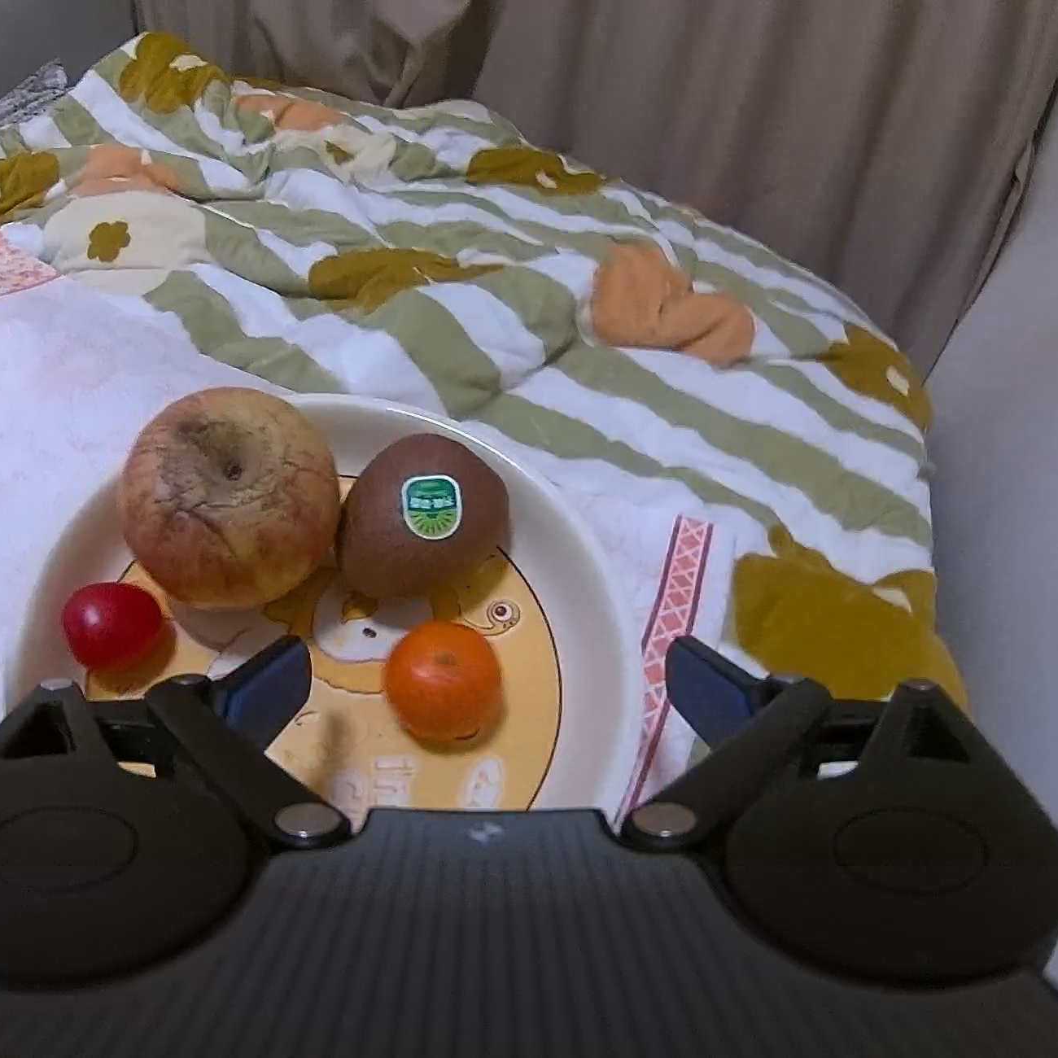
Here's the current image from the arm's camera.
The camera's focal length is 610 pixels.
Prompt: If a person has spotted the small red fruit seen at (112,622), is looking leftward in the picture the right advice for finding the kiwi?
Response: no

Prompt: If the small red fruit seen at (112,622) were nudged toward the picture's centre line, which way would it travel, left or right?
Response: right

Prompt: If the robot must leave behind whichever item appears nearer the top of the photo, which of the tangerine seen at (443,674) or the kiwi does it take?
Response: the tangerine

